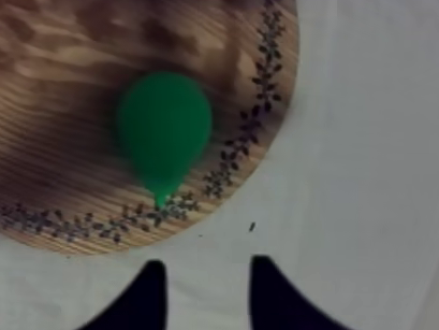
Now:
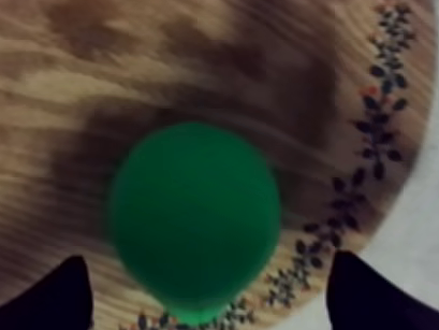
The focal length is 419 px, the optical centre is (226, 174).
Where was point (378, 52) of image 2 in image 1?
[263, 38]
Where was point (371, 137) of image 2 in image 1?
[262, 86]
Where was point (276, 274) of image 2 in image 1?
[209, 174]
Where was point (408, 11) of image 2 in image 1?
[280, 14]
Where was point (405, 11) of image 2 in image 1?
[278, 15]
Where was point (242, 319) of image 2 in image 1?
[190, 207]
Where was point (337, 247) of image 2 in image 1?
[246, 156]
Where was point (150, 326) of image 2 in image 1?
[130, 215]
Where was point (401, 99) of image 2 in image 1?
[278, 64]
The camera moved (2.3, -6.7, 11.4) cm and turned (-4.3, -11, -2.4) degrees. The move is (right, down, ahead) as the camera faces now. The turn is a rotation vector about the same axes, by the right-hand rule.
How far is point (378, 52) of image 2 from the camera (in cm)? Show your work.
Same point in image 1: (263, 38)
Lens distortion: too large to triangulate
Estimated depth ≈ 15.6 cm
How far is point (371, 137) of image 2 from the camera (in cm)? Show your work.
Same point in image 1: (262, 86)
Lens distortion: too large to triangulate
Estimated depth ≈ 16.7 cm
